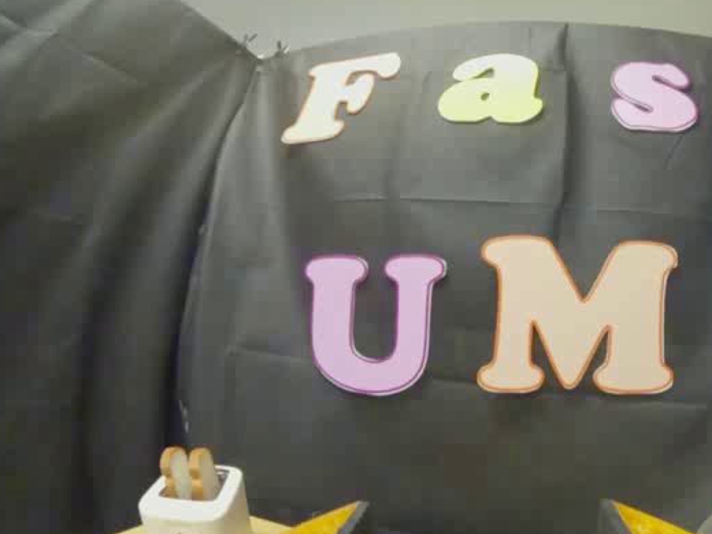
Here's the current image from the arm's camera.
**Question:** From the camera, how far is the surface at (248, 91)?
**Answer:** I'd estimate 49.9 in.

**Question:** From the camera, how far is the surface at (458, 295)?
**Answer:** I'd estimate 33.1 in.

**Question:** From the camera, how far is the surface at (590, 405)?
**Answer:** I'd estimate 26.6 in.

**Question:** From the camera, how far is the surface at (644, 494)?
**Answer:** I'd estimate 22.8 in.

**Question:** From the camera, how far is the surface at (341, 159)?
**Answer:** I'd estimate 41.4 in.

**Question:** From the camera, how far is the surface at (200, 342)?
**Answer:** I'd estimate 42.4 in.

